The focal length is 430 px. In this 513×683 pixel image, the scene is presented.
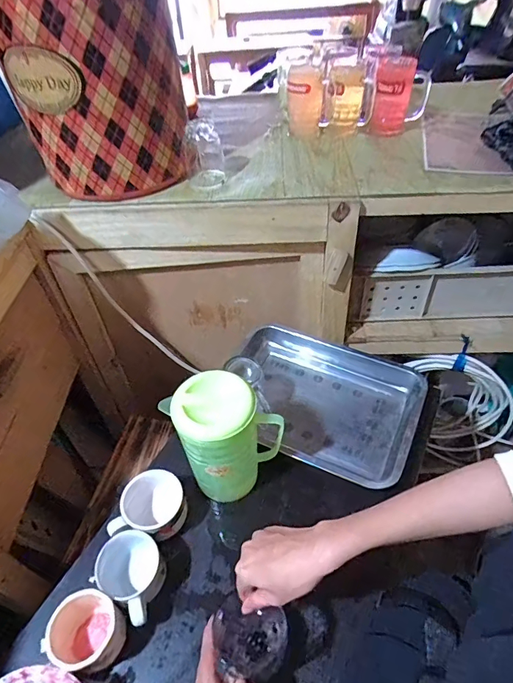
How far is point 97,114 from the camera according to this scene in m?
0.66

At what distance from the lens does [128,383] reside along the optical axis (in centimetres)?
104.3

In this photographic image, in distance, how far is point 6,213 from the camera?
0.62m

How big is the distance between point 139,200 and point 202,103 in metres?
0.53

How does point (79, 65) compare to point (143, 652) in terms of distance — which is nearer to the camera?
point (143, 652)

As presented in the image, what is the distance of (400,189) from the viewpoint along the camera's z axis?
743mm

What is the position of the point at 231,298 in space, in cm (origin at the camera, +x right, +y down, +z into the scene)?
(-5.2, -9.1, 90.8)

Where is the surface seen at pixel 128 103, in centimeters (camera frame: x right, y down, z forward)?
(-19.9, -37.1, 66.7)

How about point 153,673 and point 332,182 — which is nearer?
point 153,673

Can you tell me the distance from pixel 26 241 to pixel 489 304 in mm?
972

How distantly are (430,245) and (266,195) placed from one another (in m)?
0.50

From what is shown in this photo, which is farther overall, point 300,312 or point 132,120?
point 300,312

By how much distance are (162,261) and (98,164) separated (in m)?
0.20

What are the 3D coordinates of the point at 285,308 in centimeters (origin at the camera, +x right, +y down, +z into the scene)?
(6.4, -7.4, 94.7)

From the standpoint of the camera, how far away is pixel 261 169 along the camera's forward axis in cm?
80.8

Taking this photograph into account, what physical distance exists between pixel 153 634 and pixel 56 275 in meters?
0.65

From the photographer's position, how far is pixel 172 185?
76.7 centimetres

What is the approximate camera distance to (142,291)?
88.1 cm

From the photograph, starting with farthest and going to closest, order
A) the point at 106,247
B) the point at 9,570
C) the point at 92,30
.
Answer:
the point at 106,247
the point at 9,570
the point at 92,30

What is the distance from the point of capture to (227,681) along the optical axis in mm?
437

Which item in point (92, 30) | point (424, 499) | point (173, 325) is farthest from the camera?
point (173, 325)

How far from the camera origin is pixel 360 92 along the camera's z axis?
90.2cm

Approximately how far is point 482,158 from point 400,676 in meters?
0.96
